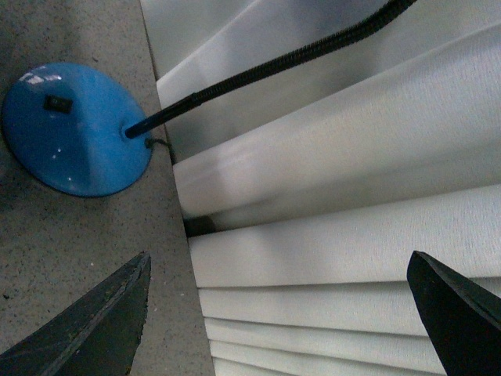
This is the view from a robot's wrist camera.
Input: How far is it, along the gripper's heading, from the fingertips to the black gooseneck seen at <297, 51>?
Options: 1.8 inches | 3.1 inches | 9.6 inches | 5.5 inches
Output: 5.5 inches
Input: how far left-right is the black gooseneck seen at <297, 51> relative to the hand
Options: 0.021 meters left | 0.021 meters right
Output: 0.021 meters right
